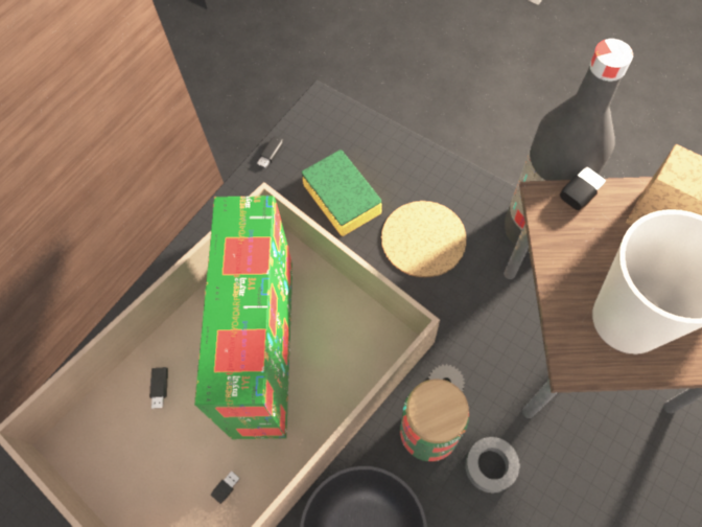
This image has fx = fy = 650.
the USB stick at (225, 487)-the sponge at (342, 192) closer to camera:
the USB stick
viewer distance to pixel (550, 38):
191.5 cm
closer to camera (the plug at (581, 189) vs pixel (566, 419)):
the plug at (581, 189)
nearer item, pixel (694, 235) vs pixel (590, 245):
pixel (694, 235)
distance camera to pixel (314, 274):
79.0 cm
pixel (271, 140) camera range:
86.7 cm
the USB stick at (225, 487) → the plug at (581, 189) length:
46.6 cm
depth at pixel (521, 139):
176.5 cm
